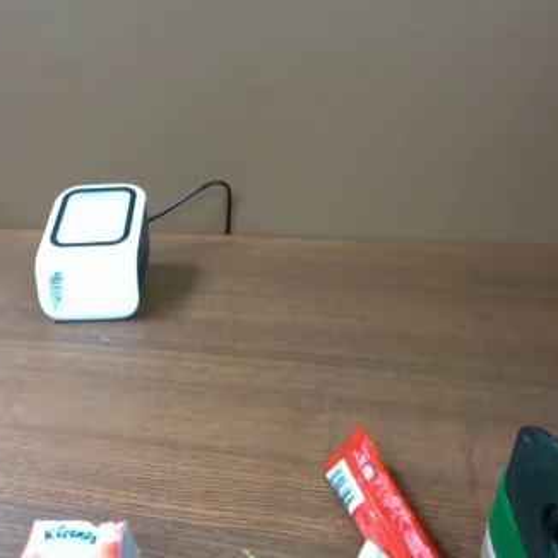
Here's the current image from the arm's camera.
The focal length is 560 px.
As shown by the wrist cam, the gripper reaches the red stick pack in aim by moving down.
Relative to the gripper, the red stick pack is on the right.
The axial distance from the jaws to the red stick pack is 13.6 cm.
